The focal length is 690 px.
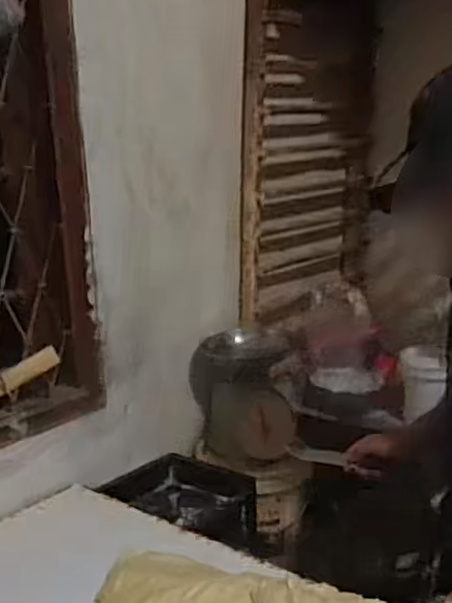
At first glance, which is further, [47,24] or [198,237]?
[198,237]

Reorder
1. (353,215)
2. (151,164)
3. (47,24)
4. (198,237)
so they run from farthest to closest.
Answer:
1. (353,215)
2. (198,237)
3. (151,164)
4. (47,24)

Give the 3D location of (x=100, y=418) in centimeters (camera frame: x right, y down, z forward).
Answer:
(-29.1, 27.1, 157.2)

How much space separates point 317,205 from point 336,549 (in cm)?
103.9

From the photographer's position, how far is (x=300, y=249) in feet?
7.279

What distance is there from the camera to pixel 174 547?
1288 millimetres

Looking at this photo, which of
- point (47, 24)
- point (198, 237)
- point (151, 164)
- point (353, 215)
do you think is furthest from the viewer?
point (353, 215)

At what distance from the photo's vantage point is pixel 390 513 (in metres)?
1.675

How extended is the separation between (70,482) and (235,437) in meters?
0.490

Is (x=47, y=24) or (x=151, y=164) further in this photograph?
(x=151, y=164)

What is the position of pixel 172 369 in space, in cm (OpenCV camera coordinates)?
(-14.0, 18.0, 181.9)

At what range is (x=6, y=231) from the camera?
140.6cm

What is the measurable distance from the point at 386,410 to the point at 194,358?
54.3cm

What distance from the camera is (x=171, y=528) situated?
4.345 feet

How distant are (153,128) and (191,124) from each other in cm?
12.1

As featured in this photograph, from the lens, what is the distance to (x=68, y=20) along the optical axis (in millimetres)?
1442

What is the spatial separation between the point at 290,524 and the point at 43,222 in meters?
0.975

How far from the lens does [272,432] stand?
1.790 metres

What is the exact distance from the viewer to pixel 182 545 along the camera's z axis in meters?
1.296

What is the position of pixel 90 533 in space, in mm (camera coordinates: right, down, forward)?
(-273, 469, 1328)

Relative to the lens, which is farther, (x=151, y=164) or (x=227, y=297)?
(x=227, y=297)

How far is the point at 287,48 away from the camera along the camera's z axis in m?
1.935

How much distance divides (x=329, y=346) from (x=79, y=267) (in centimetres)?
84.5
